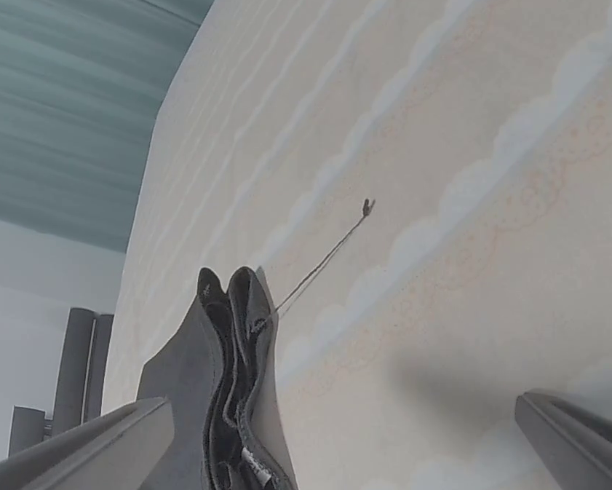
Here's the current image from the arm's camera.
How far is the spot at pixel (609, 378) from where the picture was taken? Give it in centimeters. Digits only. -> 7.1
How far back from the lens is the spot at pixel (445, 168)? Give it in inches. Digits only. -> 5.2
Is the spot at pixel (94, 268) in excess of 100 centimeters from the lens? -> Yes
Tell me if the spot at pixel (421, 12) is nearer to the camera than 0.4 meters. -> Yes
